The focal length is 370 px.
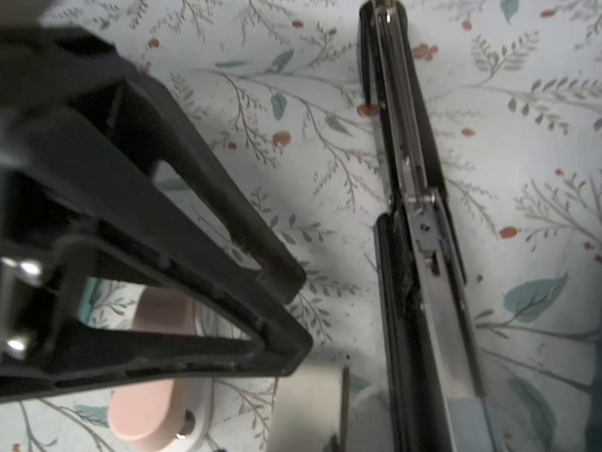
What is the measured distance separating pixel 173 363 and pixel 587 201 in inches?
7.90

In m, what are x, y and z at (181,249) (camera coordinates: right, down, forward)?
(-0.025, 0.005, 0.077)

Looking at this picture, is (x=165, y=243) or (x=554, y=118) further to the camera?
(x=554, y=118)

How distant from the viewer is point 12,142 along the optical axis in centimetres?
5.9

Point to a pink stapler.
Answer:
(157, 388)

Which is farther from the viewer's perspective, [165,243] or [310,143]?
[310,143]

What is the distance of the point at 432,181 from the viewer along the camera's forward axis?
0.169 m

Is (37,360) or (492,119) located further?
(492,119)

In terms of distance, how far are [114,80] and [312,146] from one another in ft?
0.445

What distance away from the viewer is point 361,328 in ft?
0.539

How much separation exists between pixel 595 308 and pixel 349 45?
0.663 feet

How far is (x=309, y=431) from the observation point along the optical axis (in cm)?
10.9

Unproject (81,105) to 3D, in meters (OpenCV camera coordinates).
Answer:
(-0.051, -0.026, 0.085)

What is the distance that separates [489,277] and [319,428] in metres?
0.107

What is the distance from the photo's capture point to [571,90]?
22.7 cm

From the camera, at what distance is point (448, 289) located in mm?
143

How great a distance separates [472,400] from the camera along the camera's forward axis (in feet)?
0.397

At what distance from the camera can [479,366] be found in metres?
0.128
